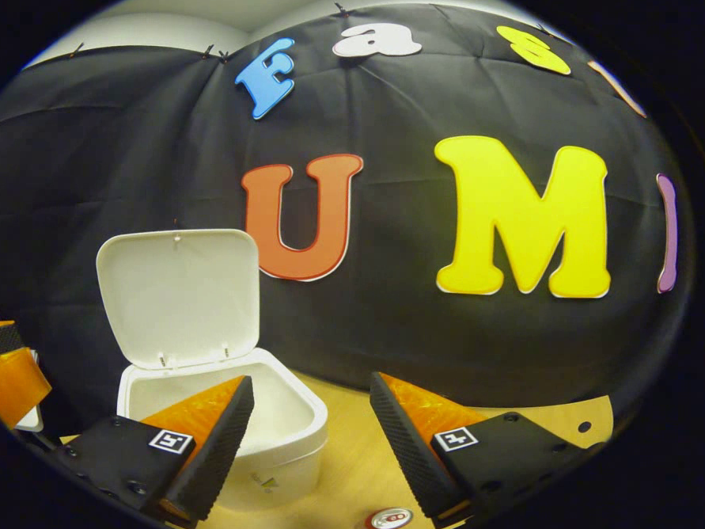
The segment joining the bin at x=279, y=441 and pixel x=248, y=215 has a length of 25 in.
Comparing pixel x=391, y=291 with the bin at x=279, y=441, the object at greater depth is pixel x=391, y=291.
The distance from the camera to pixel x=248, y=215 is 25 in.
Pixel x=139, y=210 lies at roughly 26 in from the camera.
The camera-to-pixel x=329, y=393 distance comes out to 25 in.
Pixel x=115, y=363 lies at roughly 16 in from the camera.
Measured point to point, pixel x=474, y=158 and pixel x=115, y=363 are 40 in apart.
